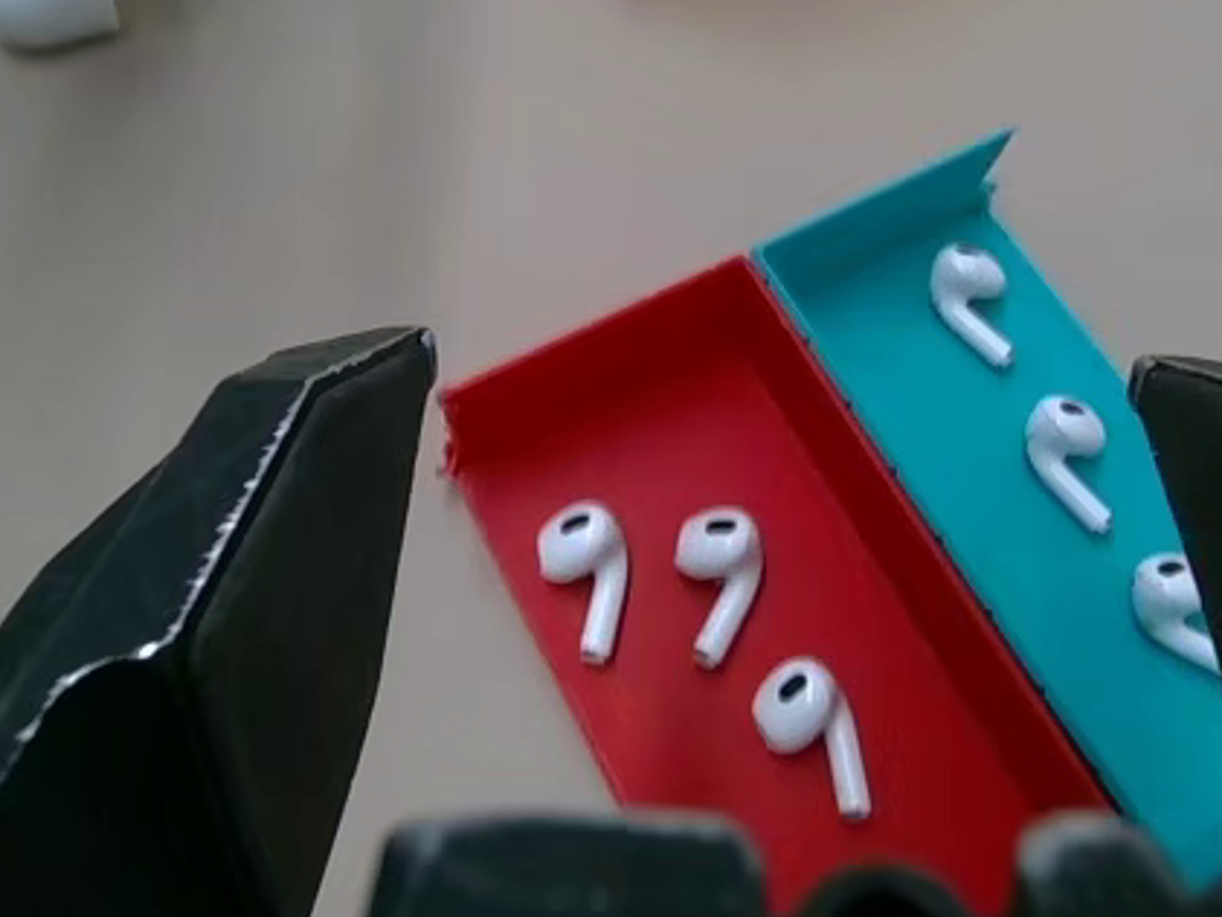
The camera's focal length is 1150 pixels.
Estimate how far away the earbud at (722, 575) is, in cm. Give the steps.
Actual span ~ 2.5 cm
Opposite edges: (709, 509), (735, 637)
Span in pixels = sqrt((735 - 709)**2 + (637 - 509)**2) = 131 px
Depth = focal length * actual span / span in pixels = 1150 * 2.5 / 131 = 21.9 cm
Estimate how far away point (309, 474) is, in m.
0.071
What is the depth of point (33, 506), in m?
0.231
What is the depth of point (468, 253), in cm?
26.3
